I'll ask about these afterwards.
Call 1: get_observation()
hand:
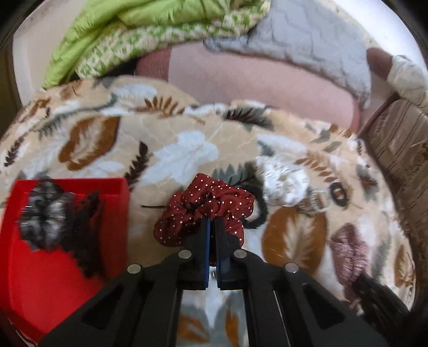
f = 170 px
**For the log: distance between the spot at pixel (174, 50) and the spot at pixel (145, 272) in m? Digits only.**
0.425

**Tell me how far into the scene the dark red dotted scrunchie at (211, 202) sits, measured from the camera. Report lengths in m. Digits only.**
0.131

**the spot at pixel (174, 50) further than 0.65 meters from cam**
No

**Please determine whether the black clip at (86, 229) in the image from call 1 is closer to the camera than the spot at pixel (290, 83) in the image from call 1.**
Yes

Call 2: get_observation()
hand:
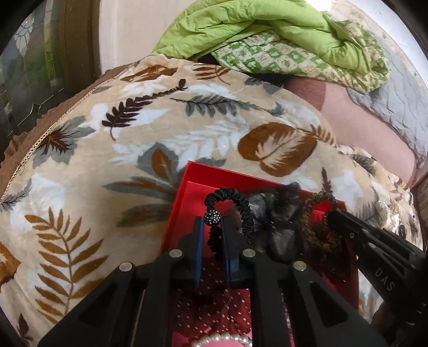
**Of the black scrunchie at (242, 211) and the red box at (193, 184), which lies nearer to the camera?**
black scrunchie

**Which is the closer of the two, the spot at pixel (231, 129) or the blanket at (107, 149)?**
blanket at (107, 149)

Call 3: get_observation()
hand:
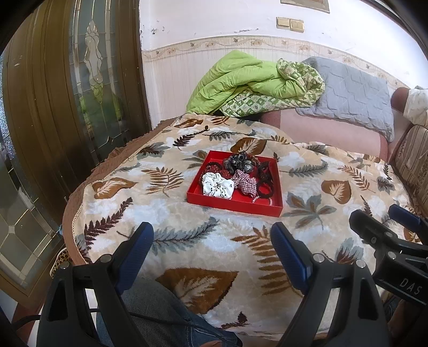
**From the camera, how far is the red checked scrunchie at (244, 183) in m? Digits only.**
0.432

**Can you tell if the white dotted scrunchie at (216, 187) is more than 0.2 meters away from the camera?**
Yes

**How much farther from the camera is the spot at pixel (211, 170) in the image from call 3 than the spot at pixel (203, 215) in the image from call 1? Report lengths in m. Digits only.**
0.365

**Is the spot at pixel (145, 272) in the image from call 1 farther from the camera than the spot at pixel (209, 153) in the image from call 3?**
No

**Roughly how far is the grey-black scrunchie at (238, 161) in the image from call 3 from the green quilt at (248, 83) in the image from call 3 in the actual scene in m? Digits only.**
0.520

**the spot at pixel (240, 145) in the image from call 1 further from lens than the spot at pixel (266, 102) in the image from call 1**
No

